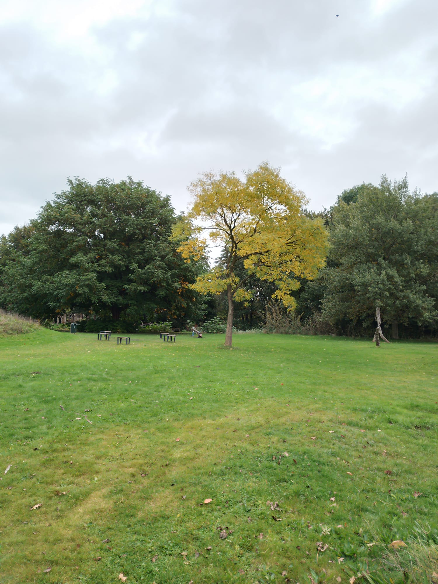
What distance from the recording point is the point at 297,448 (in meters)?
5.05

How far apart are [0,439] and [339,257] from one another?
29.3 m

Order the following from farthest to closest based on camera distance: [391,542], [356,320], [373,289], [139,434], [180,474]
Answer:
[356,320]
[373,289]
[139,434]
[180,474]
[391,542]

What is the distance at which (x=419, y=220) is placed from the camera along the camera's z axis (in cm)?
2723

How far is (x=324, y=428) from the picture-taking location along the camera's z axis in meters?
5.89

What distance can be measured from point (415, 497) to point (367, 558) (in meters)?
1.45

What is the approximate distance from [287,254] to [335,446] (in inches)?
496

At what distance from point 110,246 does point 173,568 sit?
26.6 m

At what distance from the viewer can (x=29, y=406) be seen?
6.54 meters

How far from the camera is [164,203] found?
102 feet

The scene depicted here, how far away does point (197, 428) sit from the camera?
5.90 meters

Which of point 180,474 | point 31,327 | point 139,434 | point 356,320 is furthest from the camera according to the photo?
point 356,320

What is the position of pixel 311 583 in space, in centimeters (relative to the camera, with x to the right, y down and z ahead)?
(74, 232, 260)

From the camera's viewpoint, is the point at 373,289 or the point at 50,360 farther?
the point at 373,289

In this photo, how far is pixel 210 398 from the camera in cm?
769

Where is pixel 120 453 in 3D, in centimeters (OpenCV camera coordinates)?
(-149, 243, 492)

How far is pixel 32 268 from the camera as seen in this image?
30672 millimetres

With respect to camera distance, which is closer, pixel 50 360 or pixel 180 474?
pixel 180 474

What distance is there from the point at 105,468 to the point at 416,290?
26735 mm

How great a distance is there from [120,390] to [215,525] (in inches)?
205

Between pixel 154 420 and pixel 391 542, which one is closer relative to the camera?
pixel 391 542

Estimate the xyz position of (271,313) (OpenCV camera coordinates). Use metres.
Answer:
(6.10, 2.50, 37.94)

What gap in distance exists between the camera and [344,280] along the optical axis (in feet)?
91.7
